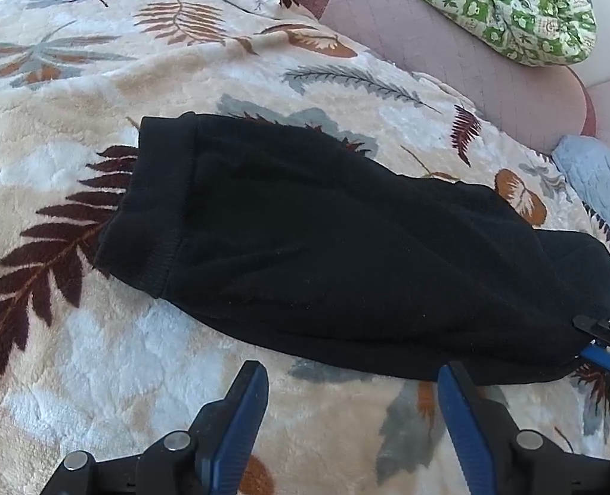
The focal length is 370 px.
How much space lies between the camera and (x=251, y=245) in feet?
0.605

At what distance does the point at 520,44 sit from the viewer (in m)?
0.491

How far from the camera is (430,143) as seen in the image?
0.409 meters

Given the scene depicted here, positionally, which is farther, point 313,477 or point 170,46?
point 170,46

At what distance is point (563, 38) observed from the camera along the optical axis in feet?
1.390

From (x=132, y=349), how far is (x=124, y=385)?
0.65 inches

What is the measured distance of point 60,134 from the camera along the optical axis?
0.584 feet

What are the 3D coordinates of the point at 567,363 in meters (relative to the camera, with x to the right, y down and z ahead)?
(0.225, 0.099, 0.246)

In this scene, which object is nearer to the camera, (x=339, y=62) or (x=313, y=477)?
(x=313, y=477)

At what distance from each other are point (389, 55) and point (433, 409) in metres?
0.596

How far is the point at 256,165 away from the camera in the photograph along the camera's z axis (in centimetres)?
20.7

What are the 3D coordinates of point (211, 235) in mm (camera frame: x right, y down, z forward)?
(-47, -6, 181)

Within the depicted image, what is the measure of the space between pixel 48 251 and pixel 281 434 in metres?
0.139

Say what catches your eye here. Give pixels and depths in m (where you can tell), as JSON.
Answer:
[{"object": "padded headboard", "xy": [451, 50], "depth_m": 0.563}, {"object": "leaf-patterned blanket", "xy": [28, 324]}]

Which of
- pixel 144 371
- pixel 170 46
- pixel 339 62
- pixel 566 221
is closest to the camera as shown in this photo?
pixel 144 371

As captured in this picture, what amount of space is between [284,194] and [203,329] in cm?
8.8

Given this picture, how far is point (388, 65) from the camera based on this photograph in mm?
544

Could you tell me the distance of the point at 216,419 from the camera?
87 mm
